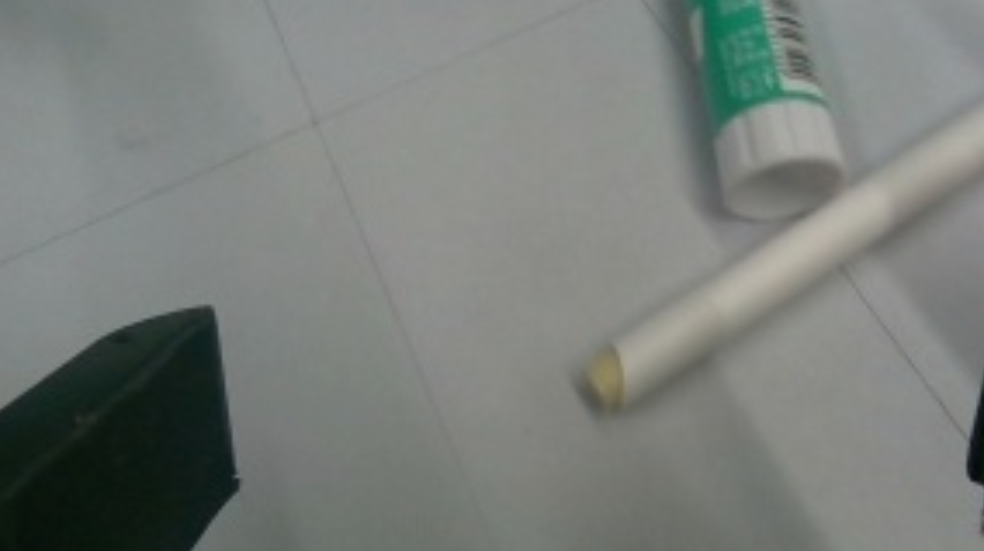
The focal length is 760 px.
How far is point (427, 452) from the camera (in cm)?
15.8
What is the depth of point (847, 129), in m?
0.177
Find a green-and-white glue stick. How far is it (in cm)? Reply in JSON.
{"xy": [757, 36], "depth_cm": 16.1}
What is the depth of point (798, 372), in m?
0.155
